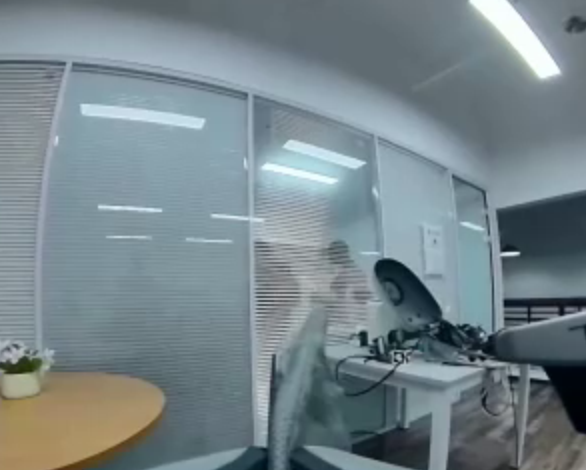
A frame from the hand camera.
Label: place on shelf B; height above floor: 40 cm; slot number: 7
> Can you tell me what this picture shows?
It shows an office-like room with glass partitions and blinds, a round wooden table on the left, and a white desk cluttered with cables and dark equipment on the right.
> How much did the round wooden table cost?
I can't tell from a photo.
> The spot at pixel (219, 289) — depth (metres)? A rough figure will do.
1.6
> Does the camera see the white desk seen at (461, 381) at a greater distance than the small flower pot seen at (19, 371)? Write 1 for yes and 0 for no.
1
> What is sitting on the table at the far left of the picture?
It's a small pale pot holding a plant with white flowers.
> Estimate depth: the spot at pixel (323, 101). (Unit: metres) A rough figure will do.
2.3
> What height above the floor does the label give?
40 cm
